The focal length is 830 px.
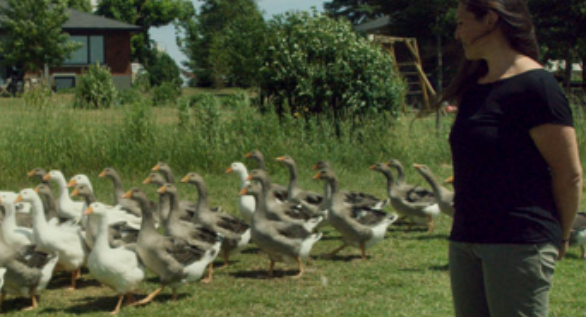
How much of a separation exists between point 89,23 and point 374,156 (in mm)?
42128

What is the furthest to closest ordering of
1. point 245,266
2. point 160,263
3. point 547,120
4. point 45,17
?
1. point 45,17
2. point 245,266
3. point 160,263
4. point 547,120

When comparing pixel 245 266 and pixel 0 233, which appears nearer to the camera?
pixel 0 233

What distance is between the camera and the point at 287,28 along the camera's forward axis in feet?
69.0

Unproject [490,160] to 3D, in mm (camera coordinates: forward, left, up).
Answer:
(4277, -966, -16)

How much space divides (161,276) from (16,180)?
25.8 feet

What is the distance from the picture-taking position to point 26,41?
45563mm

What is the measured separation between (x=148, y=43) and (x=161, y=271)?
223 ft

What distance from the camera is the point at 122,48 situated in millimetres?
57427

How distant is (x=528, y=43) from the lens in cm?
443

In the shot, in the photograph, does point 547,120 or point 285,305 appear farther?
point 285,305

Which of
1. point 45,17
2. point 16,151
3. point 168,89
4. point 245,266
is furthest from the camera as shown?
point 45,17

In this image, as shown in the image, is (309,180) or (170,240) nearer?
(170,240)

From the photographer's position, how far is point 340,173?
17.4 m

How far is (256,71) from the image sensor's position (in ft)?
71.0

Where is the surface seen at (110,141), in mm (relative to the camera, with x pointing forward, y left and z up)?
(17139, 3837, 371)

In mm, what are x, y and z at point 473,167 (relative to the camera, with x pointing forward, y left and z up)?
(4340, -898, -50)

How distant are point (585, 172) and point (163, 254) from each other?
13.0 m

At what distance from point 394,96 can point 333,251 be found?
9102 millimetres

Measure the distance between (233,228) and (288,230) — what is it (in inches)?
45.3

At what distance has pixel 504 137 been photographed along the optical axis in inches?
167

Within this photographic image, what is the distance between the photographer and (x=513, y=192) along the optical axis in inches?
167

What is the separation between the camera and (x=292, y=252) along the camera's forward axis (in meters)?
9.85
